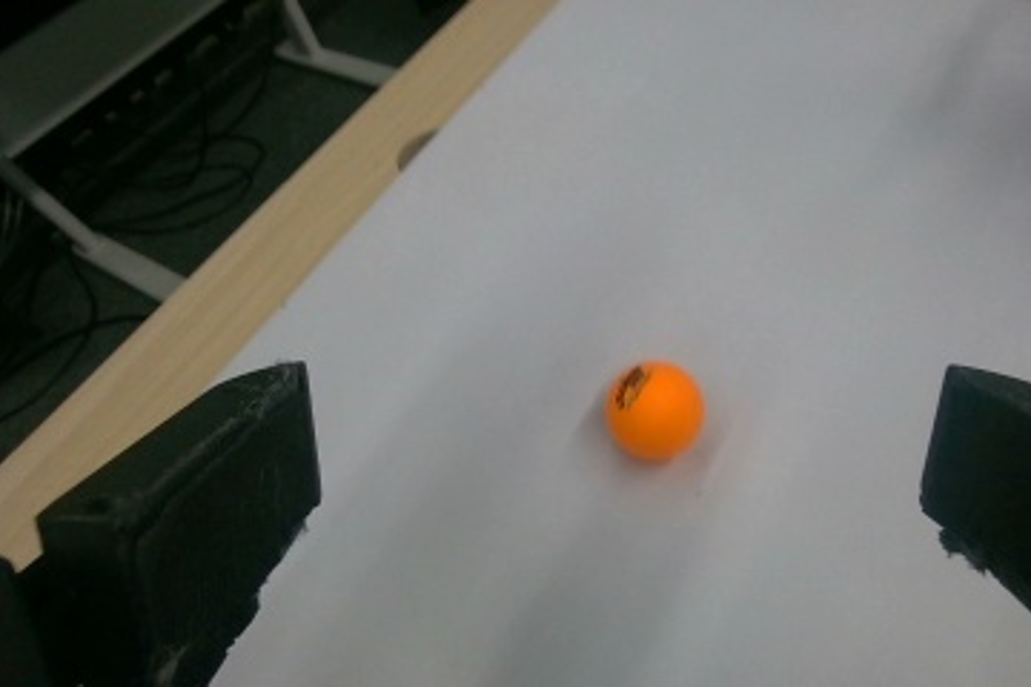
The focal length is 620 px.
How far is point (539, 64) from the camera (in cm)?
45.2
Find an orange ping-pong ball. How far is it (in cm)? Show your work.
Location: (654, 399)
Edges: (620, 376), (688, 445)
Size in the image = √((688 - 620)² + (445 - 376)²) = 97 px
Real size ≈ 3.9 cm
Depth = focal length · real size / size in the image = 620 · 3.9 / 97 = 24.9 cm
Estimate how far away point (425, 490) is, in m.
0.285
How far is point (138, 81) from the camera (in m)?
1.772
